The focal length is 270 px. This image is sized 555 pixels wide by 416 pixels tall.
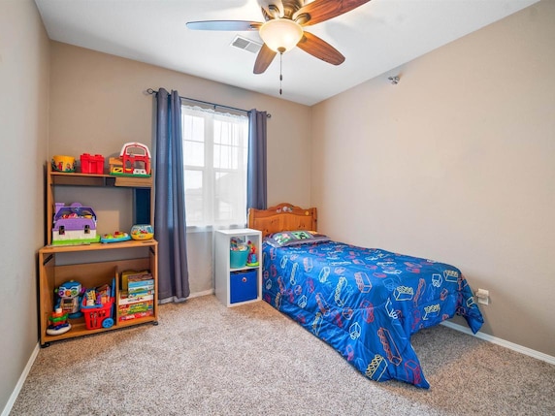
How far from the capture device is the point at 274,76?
311 centimetres

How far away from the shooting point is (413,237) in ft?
9.28

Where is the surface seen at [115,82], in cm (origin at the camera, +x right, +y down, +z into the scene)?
(-162, -126, 272)

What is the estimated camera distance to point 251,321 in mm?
2549

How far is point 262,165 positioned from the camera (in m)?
3.54

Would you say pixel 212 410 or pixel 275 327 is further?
pixel 275 327

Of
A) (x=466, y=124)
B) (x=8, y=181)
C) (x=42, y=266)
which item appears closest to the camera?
(x=8, y=181)

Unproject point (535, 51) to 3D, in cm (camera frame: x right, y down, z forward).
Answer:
(193, -117, 204)

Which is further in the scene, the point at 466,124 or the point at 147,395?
the point at 466,124

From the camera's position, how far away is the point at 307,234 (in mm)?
3488

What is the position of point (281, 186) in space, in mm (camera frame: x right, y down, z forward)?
(59, -303, 3883)

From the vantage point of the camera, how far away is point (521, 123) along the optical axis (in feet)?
6.94

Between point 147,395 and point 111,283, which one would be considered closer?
point 147,395

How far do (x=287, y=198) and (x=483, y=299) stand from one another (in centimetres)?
246

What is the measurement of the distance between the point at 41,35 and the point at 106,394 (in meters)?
2.68

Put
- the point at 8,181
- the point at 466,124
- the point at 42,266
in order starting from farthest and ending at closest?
the point at 466,124 → the point at 42,266 → the point at 8,181

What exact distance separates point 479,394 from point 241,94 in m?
3.58

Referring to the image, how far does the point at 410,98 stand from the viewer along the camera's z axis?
9.32ft

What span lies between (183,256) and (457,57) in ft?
10.8

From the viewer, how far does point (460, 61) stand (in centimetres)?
245

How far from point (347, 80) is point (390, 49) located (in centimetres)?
72

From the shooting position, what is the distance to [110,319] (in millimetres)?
2294

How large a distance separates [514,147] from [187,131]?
3070 mm
